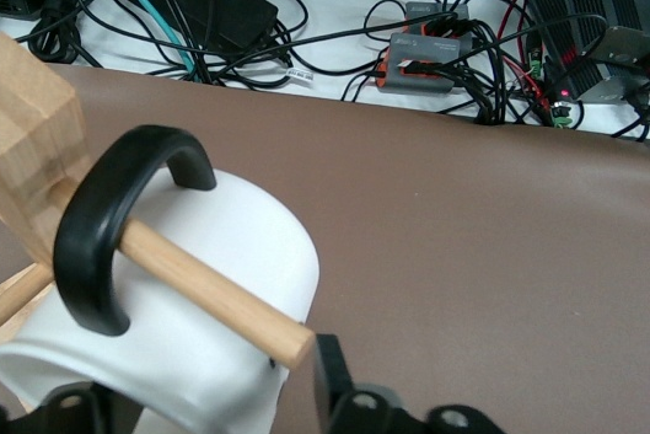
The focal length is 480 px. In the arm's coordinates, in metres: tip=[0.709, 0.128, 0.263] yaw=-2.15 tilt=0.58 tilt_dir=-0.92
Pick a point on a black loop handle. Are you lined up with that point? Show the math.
Black loop handle: pixel (91, 228)
Where the gripper would land: (230, 373)
Offset right in the image ≈ -0.041 m
Offset up in the image ≈ 0.023 m
Image right, in the arm's axes = (cos(yaw), sin(yaw)) = (cos(-2.15), sin(-2.15)) = (-0.547, -0.837)
Image up, in the arm's axes = (-sin(yaw), cos(yaw)) = (0.837, -0.547)
Move = offset right × image right + offset up × image up = -0.041 × (-0.547, -0.837) + 0.023 × (0.837, -0.547) = (0.042, 0.022) m
New position = tip + move = (0.709, 0.128) + (0.042, 0.022) = (0.751, 0.150) m
Length of the move = √(0.042² + 0.022²) = 0.047 m
Lined up (within 0.02 m)? 0.047 ≥ 0.02, so no
